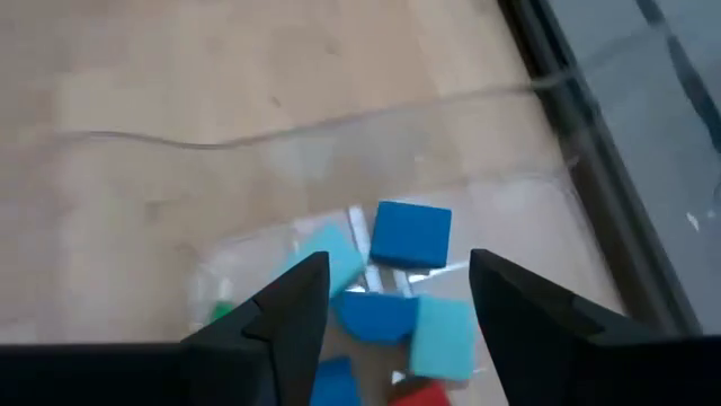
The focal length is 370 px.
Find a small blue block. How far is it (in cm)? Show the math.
Location: (411, 231)
Edge pixels: (374, 231), (447, 241)
Apparent span = √((447 - 374)² + (241 - 231)²) = 74 px
Real span ≈ 3.7 cm
Distance = focal length · real span / apparent span = 370 · 3.7 / 74 = 18.5 cm
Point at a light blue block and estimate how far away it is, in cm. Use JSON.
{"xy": [327, 240], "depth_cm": 18.5}
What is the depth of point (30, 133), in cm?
22.0
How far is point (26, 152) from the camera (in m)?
0.216
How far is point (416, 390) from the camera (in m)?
0.179
